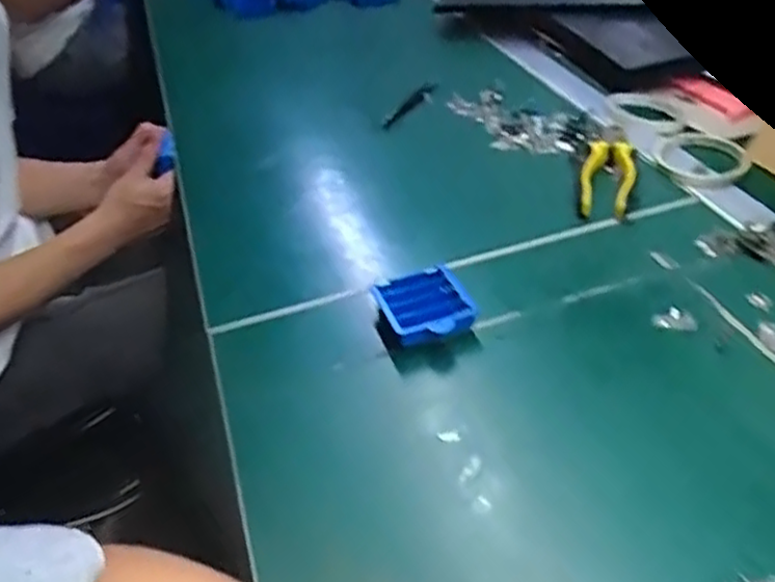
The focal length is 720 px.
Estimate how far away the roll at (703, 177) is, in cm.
69.2
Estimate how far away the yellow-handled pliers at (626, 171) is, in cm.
68.2
